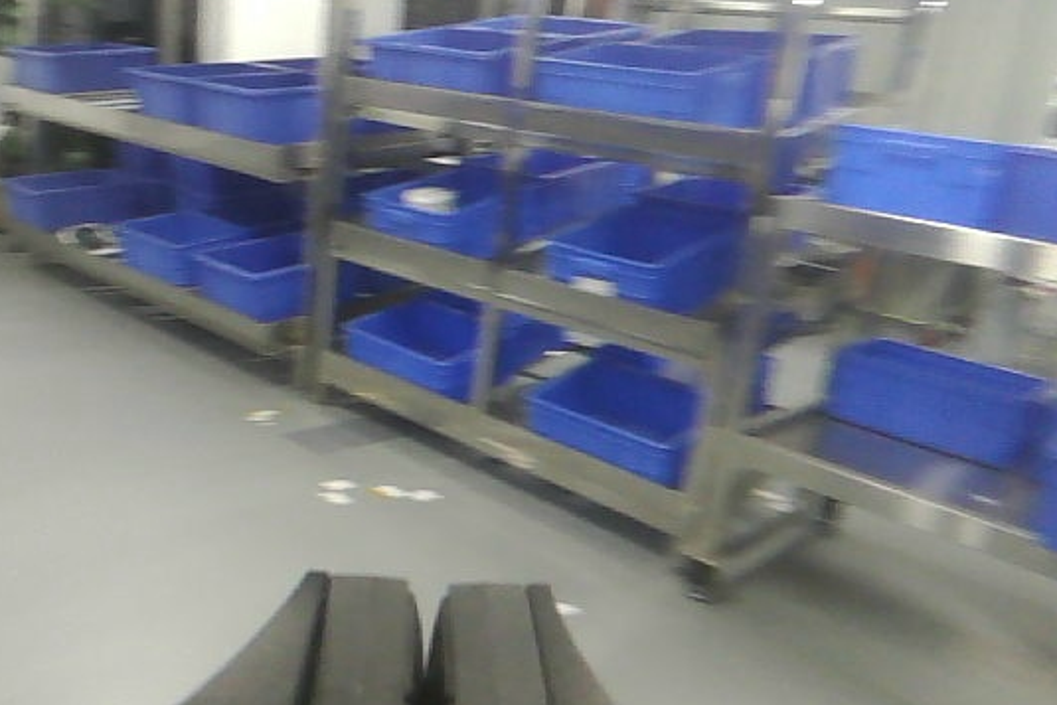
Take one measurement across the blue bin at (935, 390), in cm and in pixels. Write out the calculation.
Real span ≈ 19.4 cm
Edges: (922, 446), (945, 354)
Apparent span = √((945 − 922)² + (446 − 354)²) = 95 px
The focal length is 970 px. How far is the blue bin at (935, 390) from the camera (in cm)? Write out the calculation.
Distance from the camera = focal length × real span ÷ apparent span = 970 × 19.4 ÷ 95 = 198.1 cm
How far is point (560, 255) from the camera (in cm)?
226.8
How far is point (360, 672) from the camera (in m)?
0.095
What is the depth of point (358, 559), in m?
2.097
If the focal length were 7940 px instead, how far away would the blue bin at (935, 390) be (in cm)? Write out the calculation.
Distance from the camera = focal length × real span ÷ apparent span = 7940 × 19.4 ÷ 95 = 1621.4 cm
